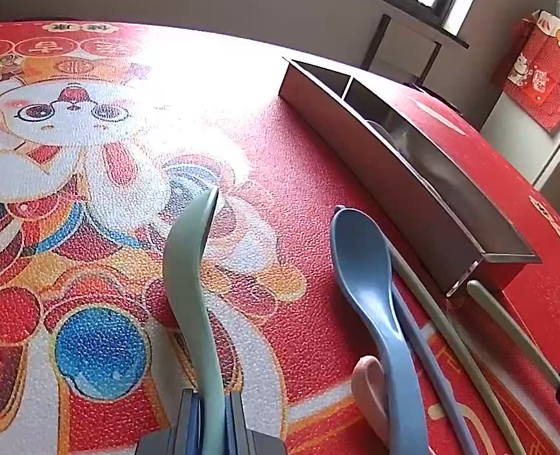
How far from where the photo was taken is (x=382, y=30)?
4.754 feet

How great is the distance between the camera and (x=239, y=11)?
3.937ft

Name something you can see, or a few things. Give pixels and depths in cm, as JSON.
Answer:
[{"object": "sage-green plastic spoon", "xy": [189, 270], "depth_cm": 13.2}]

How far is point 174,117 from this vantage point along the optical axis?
0.917 feet

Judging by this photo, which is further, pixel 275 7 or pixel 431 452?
pixel 275 7

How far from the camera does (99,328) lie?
0.130 metres

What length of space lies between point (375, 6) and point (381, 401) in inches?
62.89

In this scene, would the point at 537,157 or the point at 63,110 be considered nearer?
the point at 63,110

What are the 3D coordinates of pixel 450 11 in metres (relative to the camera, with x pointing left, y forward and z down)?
(-0.863, 1.609, -1.071)

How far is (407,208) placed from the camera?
0.259 meters

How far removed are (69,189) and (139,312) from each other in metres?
0.085

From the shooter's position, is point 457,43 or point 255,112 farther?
point 457,43

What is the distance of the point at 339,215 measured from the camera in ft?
0.684

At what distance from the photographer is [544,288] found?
0.323 metres

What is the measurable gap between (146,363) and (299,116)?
0.293 m

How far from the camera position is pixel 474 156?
0.561 meters

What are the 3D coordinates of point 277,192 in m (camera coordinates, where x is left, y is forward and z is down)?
(0.001, 0.244, -0.021)

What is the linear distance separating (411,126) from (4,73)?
36.8 cm
